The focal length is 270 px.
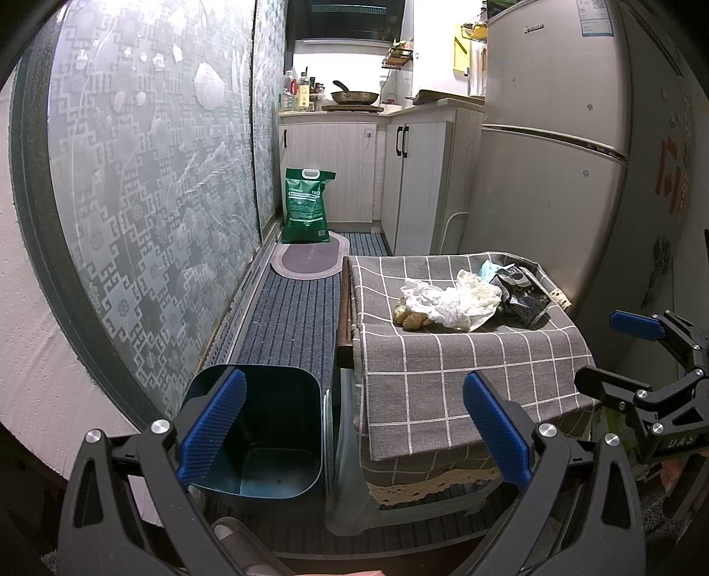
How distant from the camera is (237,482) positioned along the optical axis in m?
0.452

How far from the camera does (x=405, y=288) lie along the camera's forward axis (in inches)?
11.32

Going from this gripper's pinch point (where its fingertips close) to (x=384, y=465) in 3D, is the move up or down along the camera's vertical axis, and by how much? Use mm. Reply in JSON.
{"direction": "down", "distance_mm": 111}

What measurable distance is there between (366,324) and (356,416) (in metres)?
0.089

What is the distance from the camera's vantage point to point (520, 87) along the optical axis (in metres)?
0.326

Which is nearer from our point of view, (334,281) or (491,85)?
(491,85)

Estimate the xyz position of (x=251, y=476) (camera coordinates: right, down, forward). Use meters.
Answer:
(-0.222, 0.407, 0.476)

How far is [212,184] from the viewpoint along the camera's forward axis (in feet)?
2.094

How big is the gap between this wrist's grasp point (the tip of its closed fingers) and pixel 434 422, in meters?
0.114

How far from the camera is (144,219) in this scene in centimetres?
36.3

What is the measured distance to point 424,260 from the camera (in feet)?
1.186

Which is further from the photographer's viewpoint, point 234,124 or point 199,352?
point 234,124

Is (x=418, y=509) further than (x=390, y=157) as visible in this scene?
No

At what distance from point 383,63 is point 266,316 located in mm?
1697

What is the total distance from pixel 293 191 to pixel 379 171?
19.54 inches

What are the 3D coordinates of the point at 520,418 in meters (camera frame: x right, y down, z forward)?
(0.055, 0.041, 0.069)

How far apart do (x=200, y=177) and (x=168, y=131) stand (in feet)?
0.597

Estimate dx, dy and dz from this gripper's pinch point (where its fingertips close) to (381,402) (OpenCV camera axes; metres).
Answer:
(0.023, 0.050, 0.068)

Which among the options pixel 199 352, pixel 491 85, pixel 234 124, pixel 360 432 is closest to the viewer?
pixel 360 432

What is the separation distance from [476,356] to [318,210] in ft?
4.451

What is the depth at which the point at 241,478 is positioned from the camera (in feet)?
1.529

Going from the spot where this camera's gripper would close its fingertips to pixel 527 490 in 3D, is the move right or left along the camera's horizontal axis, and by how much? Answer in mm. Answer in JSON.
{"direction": "right", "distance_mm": 42}

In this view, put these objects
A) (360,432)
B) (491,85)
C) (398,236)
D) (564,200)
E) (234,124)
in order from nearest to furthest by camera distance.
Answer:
(360,432), (564,200), (491,85), (234,124), (398,236)

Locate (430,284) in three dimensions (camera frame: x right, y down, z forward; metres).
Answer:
(0.103, -0.012, 0.345)

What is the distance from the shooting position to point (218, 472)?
407 millimetres

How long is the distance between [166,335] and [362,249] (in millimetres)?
1145

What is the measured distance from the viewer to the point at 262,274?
113.0cm
